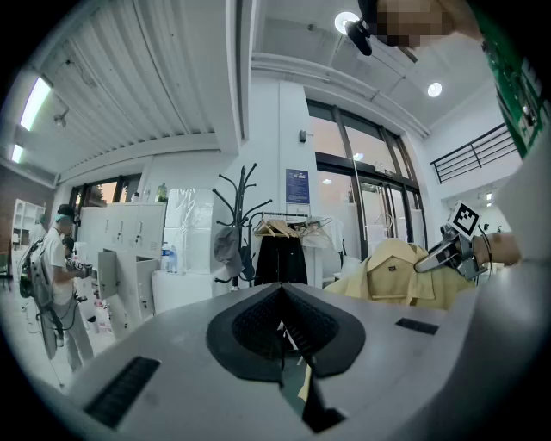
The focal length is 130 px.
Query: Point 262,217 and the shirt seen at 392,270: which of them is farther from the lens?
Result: Point 262,217.
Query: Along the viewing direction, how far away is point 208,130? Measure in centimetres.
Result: Approx. 134.6 cm.
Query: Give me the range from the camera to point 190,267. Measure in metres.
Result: Approx. 0.839 m.
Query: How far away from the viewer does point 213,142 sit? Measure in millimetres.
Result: Approx. 1392 mm.
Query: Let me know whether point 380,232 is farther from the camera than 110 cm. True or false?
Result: True.
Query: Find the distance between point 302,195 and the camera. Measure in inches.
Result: Approx. 60.5 in.
